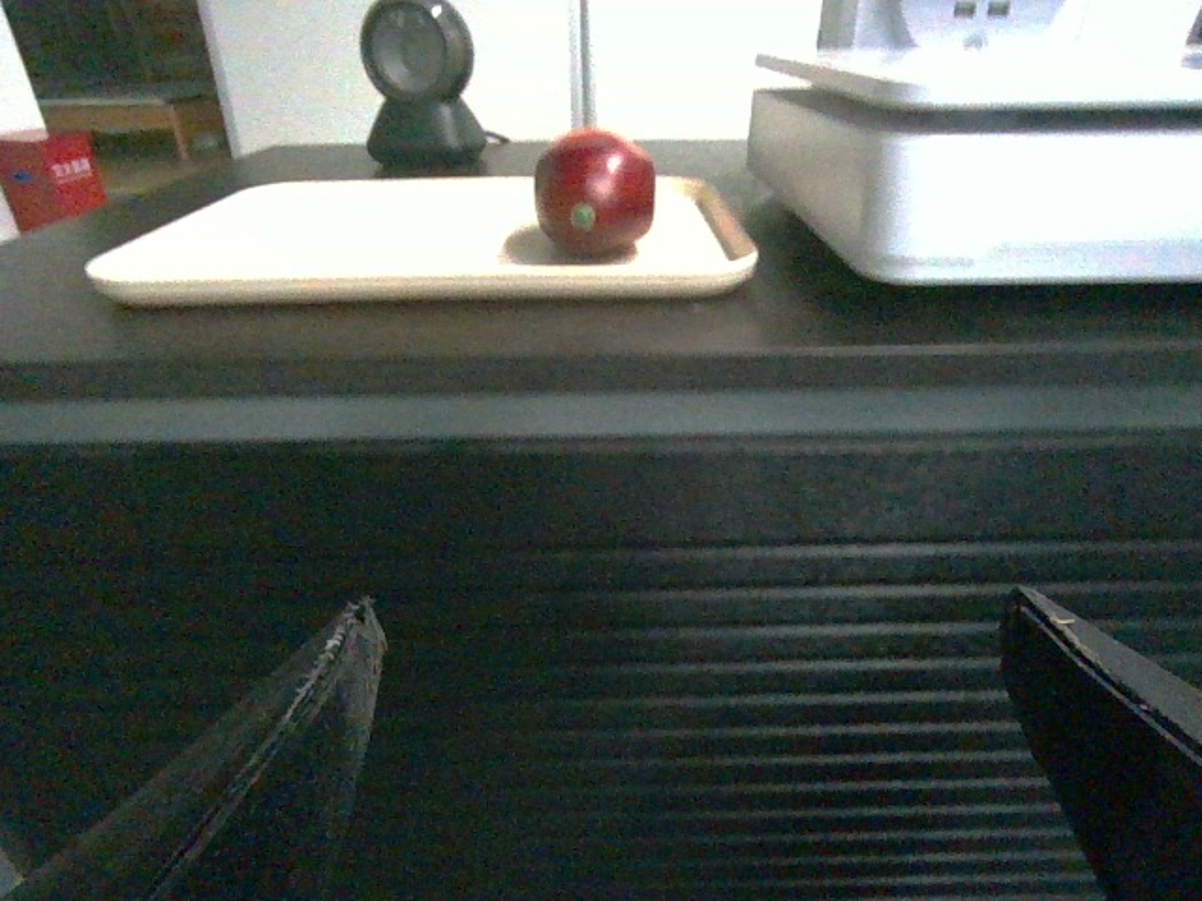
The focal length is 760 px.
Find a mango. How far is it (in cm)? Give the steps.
Position in the image: (596, 194)
Edges: (534, 192), (654, 192)
Apparent span = 654 - 534 = 120 px
True span ~ 5.8 cm
Distance = focal length * true span / apparent span = 760 * 5.8 / 120 = 36.7 cm
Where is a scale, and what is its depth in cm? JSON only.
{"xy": [977, 179], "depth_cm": 27.7}
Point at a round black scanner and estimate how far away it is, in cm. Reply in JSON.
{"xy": [423, 85], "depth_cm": 63.8}
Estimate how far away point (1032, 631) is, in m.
0.092
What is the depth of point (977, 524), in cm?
31.3
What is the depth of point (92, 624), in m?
0.332
